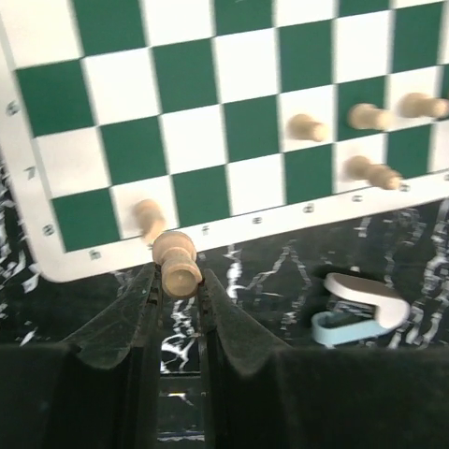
Comparing the board @ (145, 93) with the tan pawn @ (172, 247), the nearer to the camera is the tan pawn.
